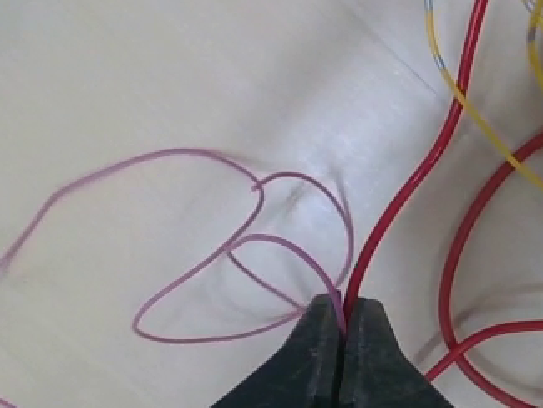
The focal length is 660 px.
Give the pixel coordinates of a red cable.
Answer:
(406, 191)

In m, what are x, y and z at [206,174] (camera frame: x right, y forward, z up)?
(-0.018, 0.197, 0.008)

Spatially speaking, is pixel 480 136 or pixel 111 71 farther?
pixel 111 71

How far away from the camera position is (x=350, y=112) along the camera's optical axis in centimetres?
18.0

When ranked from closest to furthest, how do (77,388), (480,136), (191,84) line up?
(480,136) → (191,84) → (77,388)

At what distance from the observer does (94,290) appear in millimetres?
217

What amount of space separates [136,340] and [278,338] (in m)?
0.047

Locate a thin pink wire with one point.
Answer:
[89,179]

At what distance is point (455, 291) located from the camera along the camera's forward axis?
18.1 centimetres

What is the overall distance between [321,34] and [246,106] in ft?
0.096

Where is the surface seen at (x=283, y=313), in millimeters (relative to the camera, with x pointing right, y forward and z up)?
(4, 198, -33)

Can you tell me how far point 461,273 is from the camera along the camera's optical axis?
17.9 cm

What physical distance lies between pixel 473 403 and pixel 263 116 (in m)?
0.104

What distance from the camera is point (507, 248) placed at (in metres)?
0.173

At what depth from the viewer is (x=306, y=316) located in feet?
0.423

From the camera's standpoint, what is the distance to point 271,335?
0.201m

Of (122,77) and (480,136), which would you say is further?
(122,77)

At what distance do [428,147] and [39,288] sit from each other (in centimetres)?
13.3

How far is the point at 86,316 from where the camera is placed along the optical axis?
220 millimetres
